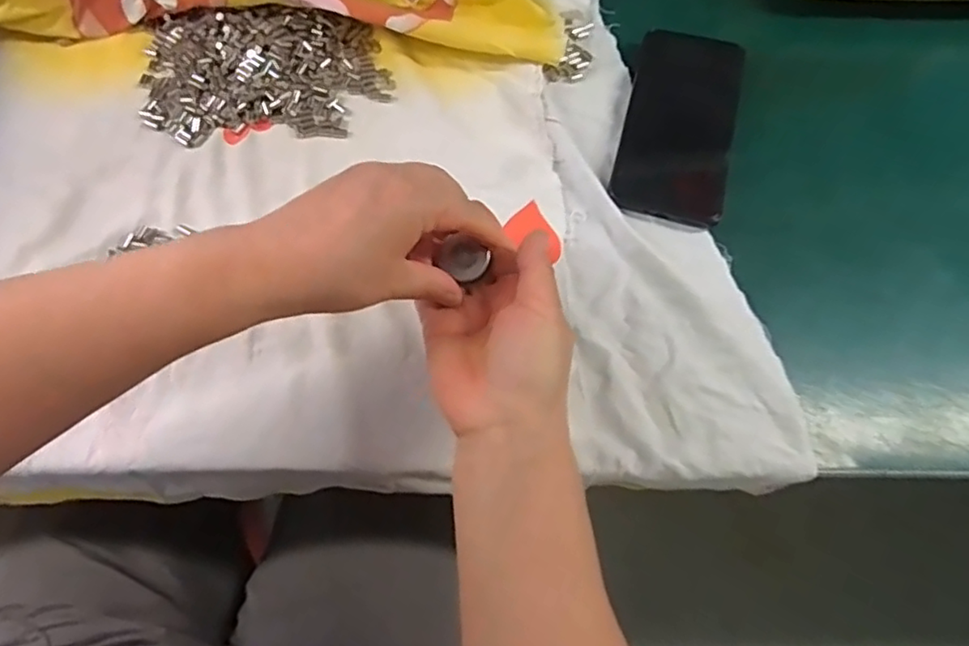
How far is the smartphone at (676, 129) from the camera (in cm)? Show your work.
Edges: (700, 35), (661, 219)
True size across the line of sight ≈ 13.7 cm
Size in the image = √((700 − 661)² + (219 − 35)²) = 188 px
Focal length ≈ 630 px
Distance from the camera = focal length × true size / size in the image = 630 × 13.7 / 188 = 45.9 cm
